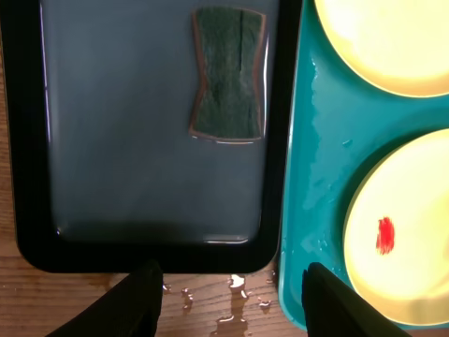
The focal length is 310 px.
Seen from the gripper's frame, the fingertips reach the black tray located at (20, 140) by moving 14.3cm left, 0.0cm up and 11.9cm forward.
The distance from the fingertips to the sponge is 15.6cm.
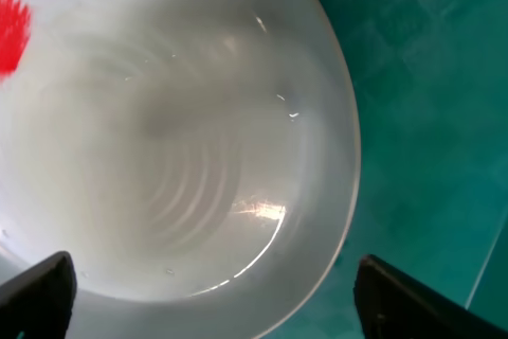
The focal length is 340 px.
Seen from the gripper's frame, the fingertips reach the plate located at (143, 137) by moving 2.7cm left, 1.9cm up and 5.0cm forward.
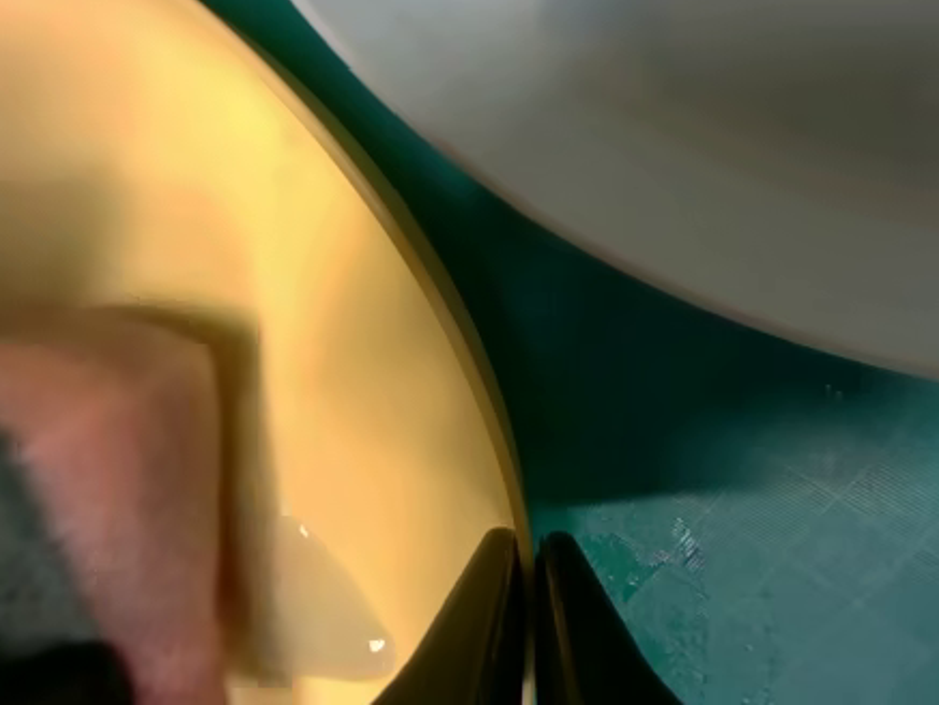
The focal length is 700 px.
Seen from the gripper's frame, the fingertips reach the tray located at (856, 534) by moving 4.6cm right, 0.3cm up and 0.4cm forward.
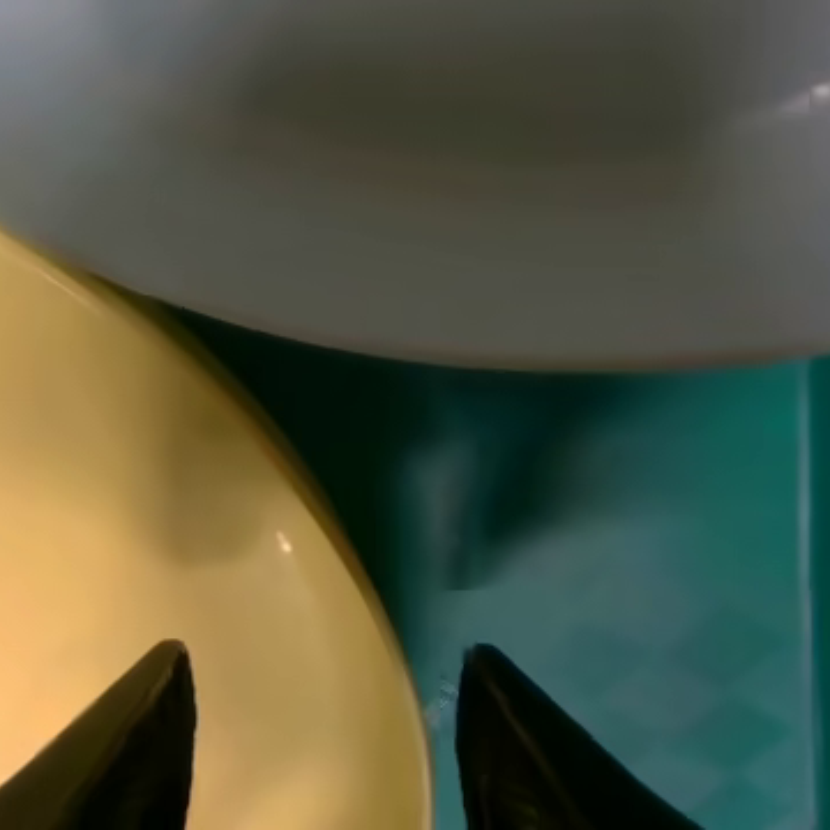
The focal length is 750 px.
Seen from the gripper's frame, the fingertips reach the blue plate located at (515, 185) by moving 2.1cm right, 6.0cm up and 1.3cm forward.
